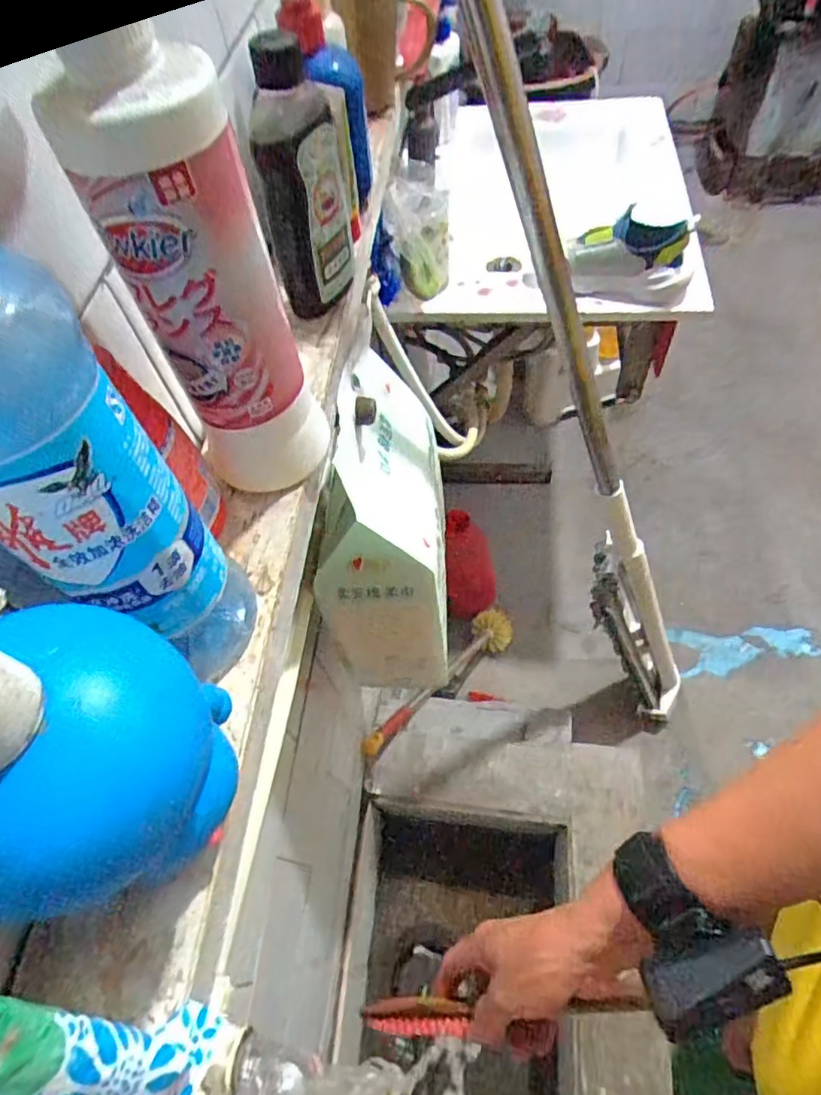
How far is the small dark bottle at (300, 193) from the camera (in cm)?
36.3
